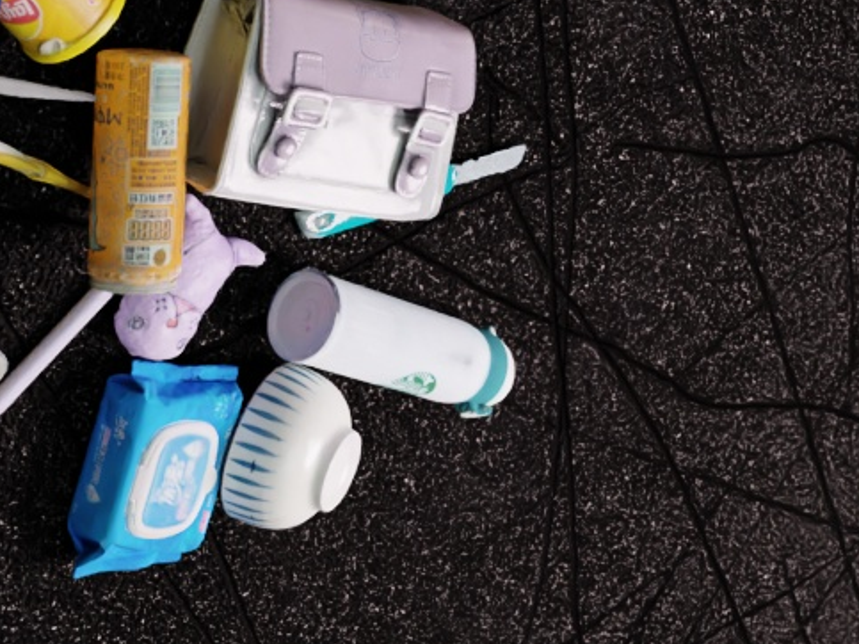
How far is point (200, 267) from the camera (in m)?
1.058
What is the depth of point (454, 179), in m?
1.204
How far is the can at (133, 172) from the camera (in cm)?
99.8
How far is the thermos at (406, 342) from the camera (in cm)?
121.2
